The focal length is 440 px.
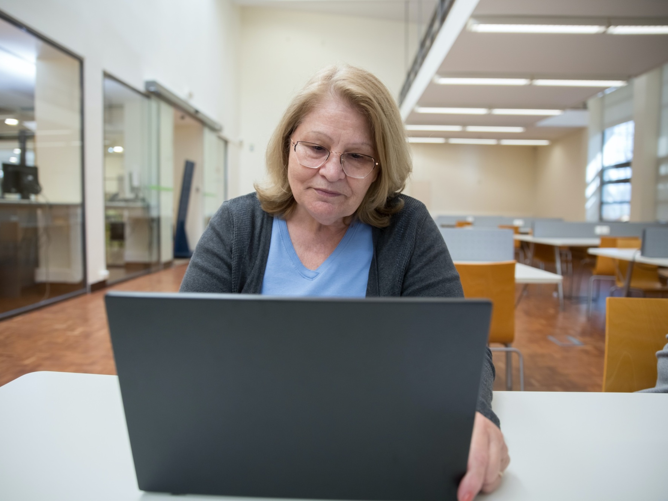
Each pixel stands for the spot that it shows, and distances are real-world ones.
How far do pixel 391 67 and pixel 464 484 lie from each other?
1387 centimetres

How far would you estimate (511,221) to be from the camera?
29.4ft

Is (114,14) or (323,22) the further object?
(323,22)

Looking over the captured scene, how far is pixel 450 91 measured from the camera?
23.5ft

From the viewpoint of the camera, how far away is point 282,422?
1.39 ft

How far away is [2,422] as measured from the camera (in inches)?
24.8

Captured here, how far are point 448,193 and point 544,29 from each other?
31.2 feet

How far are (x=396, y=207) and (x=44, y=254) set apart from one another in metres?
4.42

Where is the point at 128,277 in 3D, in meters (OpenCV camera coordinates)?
(-2.76, 0.37, 5.89)

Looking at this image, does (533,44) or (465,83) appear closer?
(533,44)

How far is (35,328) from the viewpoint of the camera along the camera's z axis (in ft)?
11.1

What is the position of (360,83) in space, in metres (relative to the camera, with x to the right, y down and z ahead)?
(0.06, -0.35, 0.94)

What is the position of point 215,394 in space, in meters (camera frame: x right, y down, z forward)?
(-0.11, 0.13, 0.41)

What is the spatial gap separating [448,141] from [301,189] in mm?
13267

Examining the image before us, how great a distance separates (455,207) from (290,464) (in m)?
14.3

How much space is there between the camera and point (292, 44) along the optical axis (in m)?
12.5

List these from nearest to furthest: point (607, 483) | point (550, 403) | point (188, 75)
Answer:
point (607, 483) < point (550, 403) < point (188, 75)

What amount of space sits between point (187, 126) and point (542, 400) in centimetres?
952

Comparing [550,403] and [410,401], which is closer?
[410,401]

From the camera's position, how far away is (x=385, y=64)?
42.7 ft

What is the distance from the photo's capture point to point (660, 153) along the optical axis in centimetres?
841

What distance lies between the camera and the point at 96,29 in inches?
190

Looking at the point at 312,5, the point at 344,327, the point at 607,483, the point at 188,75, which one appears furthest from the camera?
the point at 312,5
